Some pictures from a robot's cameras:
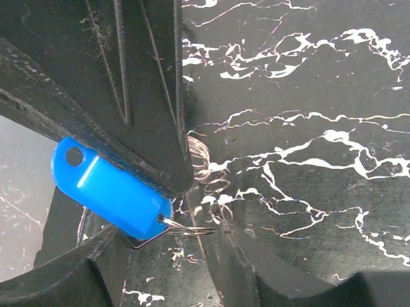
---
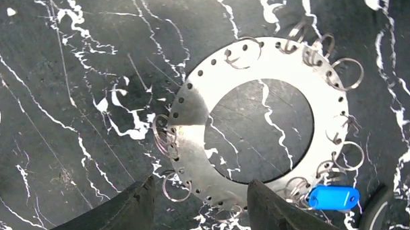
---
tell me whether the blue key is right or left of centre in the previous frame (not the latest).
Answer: Left.
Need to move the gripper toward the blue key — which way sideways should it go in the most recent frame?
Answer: Right.
